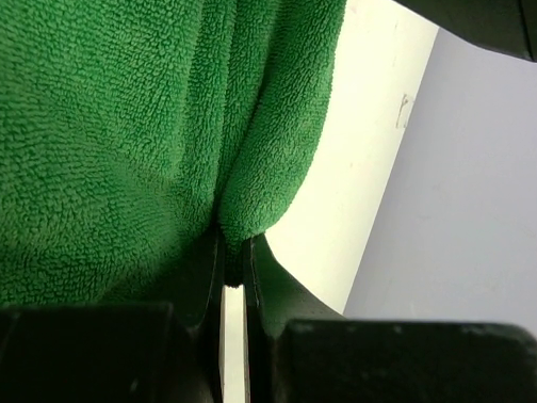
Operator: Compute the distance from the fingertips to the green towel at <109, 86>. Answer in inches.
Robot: 2.8
